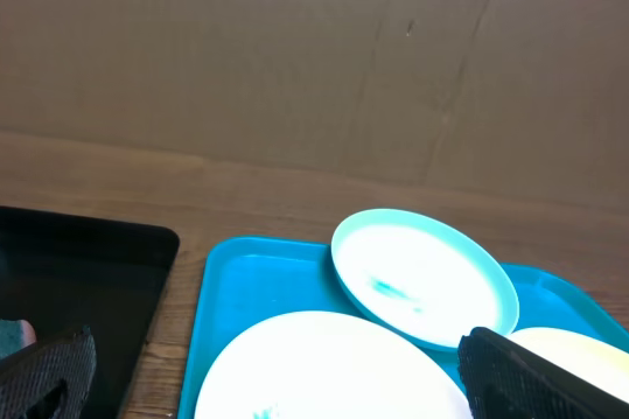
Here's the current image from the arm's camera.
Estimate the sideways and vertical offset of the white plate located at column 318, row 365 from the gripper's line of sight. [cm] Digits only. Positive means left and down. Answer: (-3.0, 16.3)
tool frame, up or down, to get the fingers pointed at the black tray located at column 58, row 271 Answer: down
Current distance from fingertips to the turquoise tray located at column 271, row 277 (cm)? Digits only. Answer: 28.1
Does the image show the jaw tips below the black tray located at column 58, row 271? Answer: yes
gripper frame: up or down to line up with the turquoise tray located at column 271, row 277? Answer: down
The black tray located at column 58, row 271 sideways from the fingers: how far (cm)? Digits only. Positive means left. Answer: 19.4
